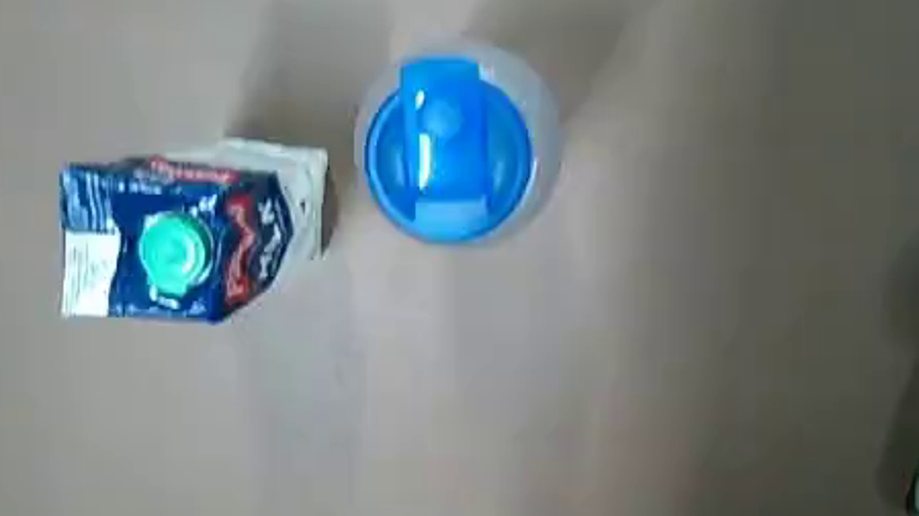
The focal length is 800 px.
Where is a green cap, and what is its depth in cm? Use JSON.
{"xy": [172, 242], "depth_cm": 36.1}
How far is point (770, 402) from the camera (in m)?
0.579
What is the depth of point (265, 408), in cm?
59.7
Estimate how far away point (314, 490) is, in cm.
61.7
